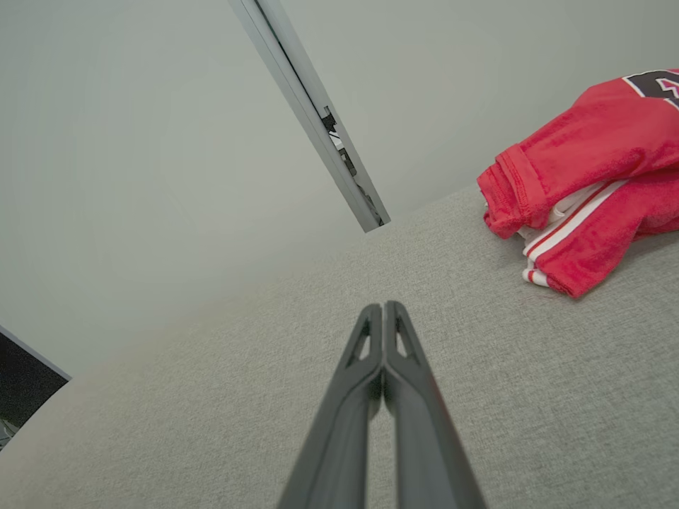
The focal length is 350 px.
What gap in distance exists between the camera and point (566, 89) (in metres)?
0.56

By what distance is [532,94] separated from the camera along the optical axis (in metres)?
0.57

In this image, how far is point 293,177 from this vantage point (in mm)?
708

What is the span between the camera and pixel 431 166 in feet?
2.19

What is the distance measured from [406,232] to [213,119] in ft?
1.53

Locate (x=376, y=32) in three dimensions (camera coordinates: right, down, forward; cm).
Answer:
(6.1, -36.4, 56.4)

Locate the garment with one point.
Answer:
(641, 176)

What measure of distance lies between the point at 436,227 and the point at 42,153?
75.2cm

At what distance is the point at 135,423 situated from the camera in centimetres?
38.4

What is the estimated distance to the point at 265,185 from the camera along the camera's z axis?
71.9cm

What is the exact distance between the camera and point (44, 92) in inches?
25.29

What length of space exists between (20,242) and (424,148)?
0.85m

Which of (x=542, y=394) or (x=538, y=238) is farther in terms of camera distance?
(x=538, y=238)

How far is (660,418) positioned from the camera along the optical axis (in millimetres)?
136

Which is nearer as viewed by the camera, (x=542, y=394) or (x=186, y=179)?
(x=542, y=394)

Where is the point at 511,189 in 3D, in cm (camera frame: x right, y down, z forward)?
(13.6, -5.1, 26.3)

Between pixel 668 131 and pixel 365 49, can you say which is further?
pixel 365 49

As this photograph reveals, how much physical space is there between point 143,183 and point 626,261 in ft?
2.56
